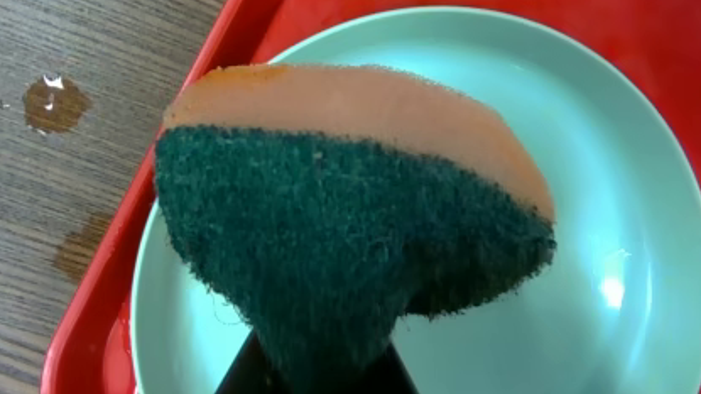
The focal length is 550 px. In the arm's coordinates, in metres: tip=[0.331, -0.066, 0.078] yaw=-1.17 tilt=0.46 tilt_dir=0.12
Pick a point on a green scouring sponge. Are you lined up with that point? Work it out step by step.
Green scouring sponge: pixel (357, 203)
Going straight down, the gripper lands at: (317, 329)
Error right in the image ≈ 0.002 m
Error up in the image ≈ 0.025 m
Image right, in the arm's axes = (cos(yaw), sin(yaw)) = (cos(-1.17), sin(-1.17)) = (0.390, -0.921)
Image up, in the arm's axes = (-sin(yaw), cos(yaw)) = (0.921, 0.390)
Move = error right × image right + error up × image up = 0.002 × (0.390, -0.921) + 0.025 × (0.921, 0.390) = (0.024, 0.008) m
New position = tip + move = (0.331, -0.066) + (0.024, 0.008) = (0.355, -0.058) m
Distance to move = √(0.024² + 0.008²) = 0.025 m
Lined up (within 0.02 m)? 0.025 ≥ 0.02, so no
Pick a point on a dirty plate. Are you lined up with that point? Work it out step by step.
Dirty plate: pixel (575, 361)
Going straight down, the gripper lands at: (317, 329)
Error right in the image ≈ 0.104 m
Error up in the image ≈ -0.049 m
Image right, in the arm's axes = (cos(yaw), sin(yaw)) = (cos(-1.17), sin(-1.17)) = (0.390, -0.921)
Image up, in the arm's axes = (-sin(yaw), cos(yaw)) = (0.921, 0.390)
Move = error right × image right + error up × image up = 0.104 × (0.390, -0.921) + (-0.049) × (0.921, 0.390) = (-0.005, -0.115) m
New position = tip + move = (0.331, -0.066) + (-0.005, -0.115) = (0.326, -0.181) m
Distance to move = √((-0.005)² + (-0.115)²) = 0.115 m
Lined up (within 0.02 m)? 0.115 ≥ 0.02, so no
